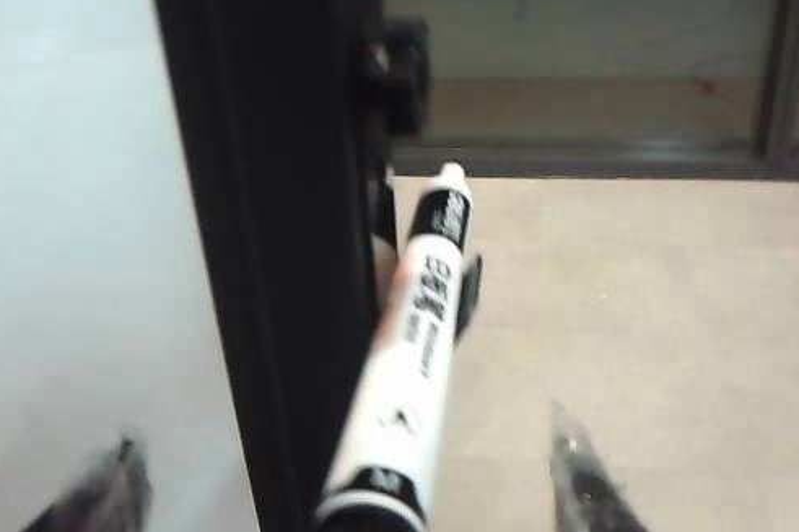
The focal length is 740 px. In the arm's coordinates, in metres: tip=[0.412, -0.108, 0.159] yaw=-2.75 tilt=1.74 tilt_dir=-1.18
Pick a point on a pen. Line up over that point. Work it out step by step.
Pen: pixel (406, 371)
Going straight down, the gripper lands at: (352, 510)
Gap right in the image ~ 0.006 m
Gap up in the image ~ 0.028 m
Image right, in the arm's axes = (cos(yaw), sin(yaw)) = (cos(-2.75), sin(-2.75)) = (-0.924, -0.382)
Image up, in the arm's axes = (-sin(yaw), cos(yaw)) = (0.382, -0.924)
Move = gap right * image right + gap up * image up = 0.006 * (-0.924, -0.382) + 0.028 * (0.382, -0.924) = (0.005, -0.028) m
Goal = tip + move = (0.412, -0.108) + (0.005, -0.028) = (0.417, -0.136) m
Distance to move = sqrt(0.005**2 + (-0.028)**2) = 0.028 m
Lined up already (within 0.02 m)? 0.028 >= 0.02, so no
